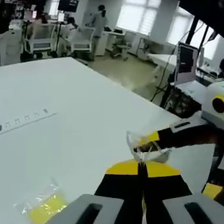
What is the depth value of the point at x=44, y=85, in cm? 68.0 centimetres
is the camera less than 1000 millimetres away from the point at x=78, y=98 Yes
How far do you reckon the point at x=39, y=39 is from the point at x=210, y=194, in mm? 2951 millimetres
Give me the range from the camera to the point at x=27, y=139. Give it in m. 0.401 metres
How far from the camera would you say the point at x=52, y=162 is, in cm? 36.5 centimetres
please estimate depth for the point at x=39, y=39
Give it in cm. 223.4 centimetres
